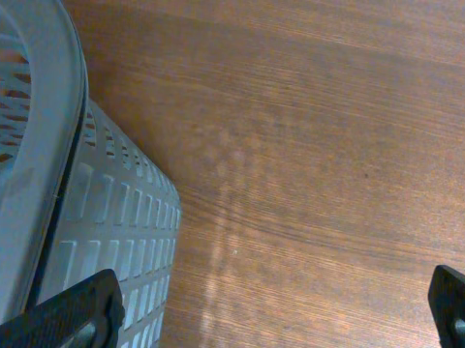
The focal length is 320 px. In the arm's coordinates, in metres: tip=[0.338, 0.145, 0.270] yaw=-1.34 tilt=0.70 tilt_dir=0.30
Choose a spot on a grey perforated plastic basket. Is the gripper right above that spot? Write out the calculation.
Grey perforated plastic basket: at (40, 125)
Going straight down, the gripper lands at: (289, 261)
Error right in the image ≈ -0.091 m
Error up in the image ≈ 0.056 m
Image right, in the arm's axes = (cos(yaw), sin(yaw)) = (cos(-1.34), sin(-1.34)) = (0.229, -0.973)
Image up, in the arm's axes = (-sin(yaw), cos(yaw)) = (0.973, 0.229)
Move = error right × image right + error up × image up = -0.091 × (0.229, -0.973) + 0.056 × (0.973, 0.229) = (0.034, 0.101) m
New position = tip + move = (0.338, 0.145) + (0.034, 0.101) = (0.372, 0.246) m
Length of the move = √(0.034² + 0.101²) = 0.107 m
Lined up (within 0.02 m)? 0.107 ≥ 0.02, so no
